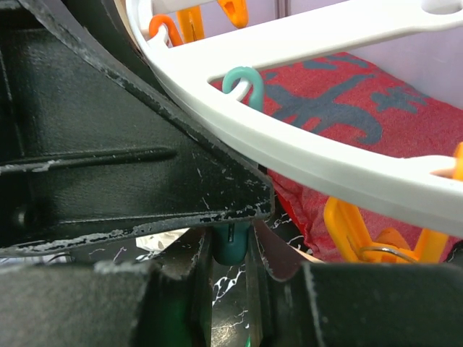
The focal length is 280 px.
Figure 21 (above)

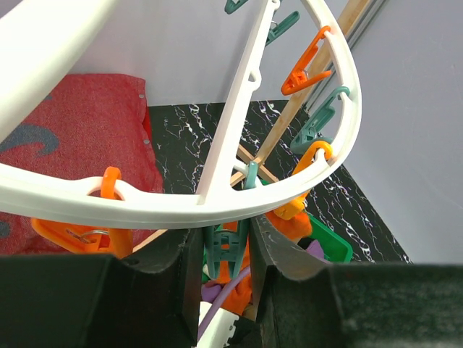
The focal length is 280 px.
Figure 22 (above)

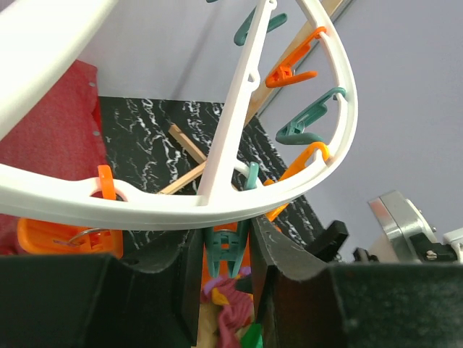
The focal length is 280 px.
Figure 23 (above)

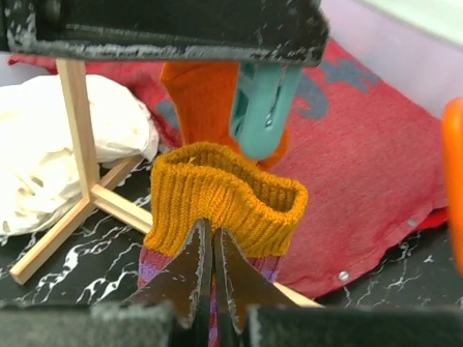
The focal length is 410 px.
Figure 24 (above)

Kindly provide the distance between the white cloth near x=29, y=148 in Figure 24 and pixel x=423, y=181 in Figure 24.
48.7 cm

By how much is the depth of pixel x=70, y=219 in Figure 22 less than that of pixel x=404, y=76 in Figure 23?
58.0 cm

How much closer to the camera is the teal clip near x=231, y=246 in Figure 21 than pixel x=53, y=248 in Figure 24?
37.6 cm

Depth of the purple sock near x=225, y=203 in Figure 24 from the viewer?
14.5 cm

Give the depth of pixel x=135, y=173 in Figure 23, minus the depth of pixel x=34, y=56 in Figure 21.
52.5 cm

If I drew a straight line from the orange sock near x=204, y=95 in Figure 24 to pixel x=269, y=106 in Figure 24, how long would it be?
5.0 cm

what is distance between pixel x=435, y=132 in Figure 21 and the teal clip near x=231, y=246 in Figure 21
43.7 cm

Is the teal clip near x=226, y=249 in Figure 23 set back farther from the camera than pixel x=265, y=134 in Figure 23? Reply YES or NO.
NO

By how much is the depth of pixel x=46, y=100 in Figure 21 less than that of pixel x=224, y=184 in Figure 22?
3.1 cm

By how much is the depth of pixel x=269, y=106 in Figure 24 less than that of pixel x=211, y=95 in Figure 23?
73.4 cm

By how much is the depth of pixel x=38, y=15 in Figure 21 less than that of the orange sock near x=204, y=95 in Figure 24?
10.3 cm

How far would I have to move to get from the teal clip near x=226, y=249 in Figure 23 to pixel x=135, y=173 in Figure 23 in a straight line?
51.2 cm

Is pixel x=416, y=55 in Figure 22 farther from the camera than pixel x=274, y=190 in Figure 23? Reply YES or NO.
YES

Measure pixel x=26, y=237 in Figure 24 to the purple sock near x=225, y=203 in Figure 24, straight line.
43.8 cm

